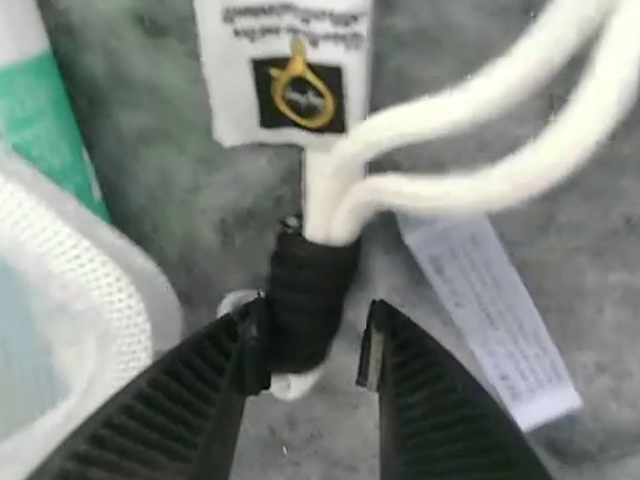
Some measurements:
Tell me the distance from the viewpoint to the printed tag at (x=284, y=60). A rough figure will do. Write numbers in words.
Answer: one hundred eleven millimetres
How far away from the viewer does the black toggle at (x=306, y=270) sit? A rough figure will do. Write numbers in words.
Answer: one hundred seventeen millimetres
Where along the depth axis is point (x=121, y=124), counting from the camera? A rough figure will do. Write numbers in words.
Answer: one hundred eighteen millimetres
